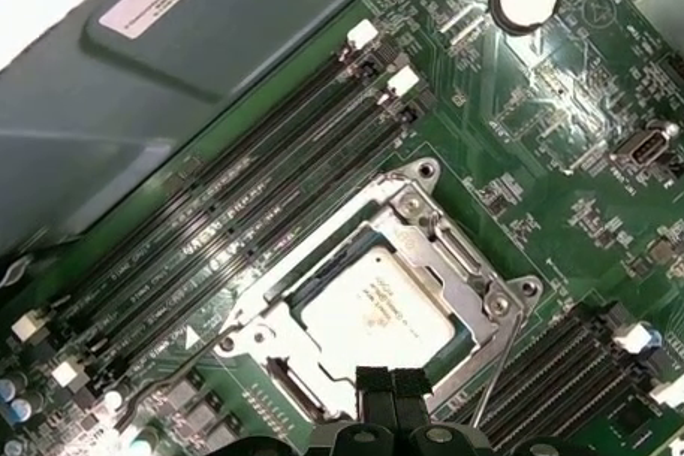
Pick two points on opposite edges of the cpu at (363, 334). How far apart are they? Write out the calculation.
Physical size ≈ 4.4 cm
Edge pixels: (322, 368), (421, 288)
Size in pixels = √((421 - 322)² + (368 - 288)²) = 127 px
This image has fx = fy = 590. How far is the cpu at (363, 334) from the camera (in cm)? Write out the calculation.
Depth = focal length × physical size / size in pixels = 590 × 4.4 / 127 = 20.4 cm
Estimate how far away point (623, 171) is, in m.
0.211
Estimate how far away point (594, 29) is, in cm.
21.2
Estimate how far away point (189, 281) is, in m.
0.210
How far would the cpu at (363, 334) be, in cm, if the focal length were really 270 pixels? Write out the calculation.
Depth = focal length × physical size / size in pixels = 270 × 4.4 / 127 = 9.4 cm
